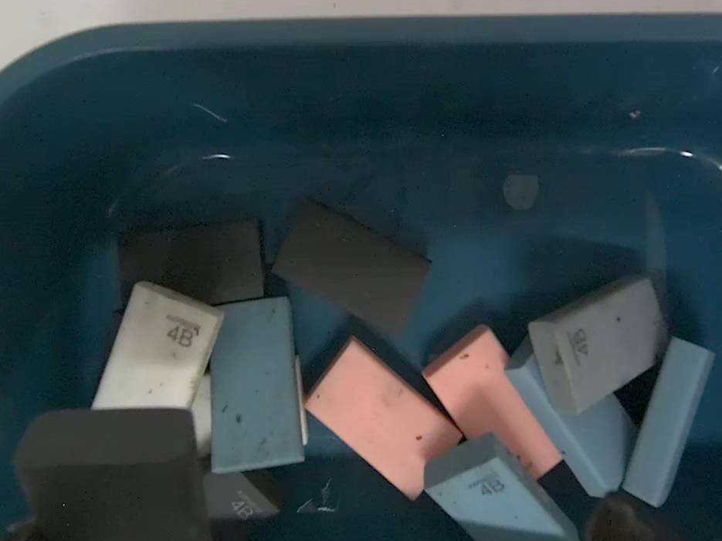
(1) Suppose the grey eraser at (594, 342) is to be moved into the white eraser at (159, 349)'s column of the photo. Is the needed shift toward the right?
Solution: no
(2) Looking at a see-through print of this image from behind, is the grey eraser at (594, 342) to the left or right of the white eraser at (159, 349)?
Solution: left
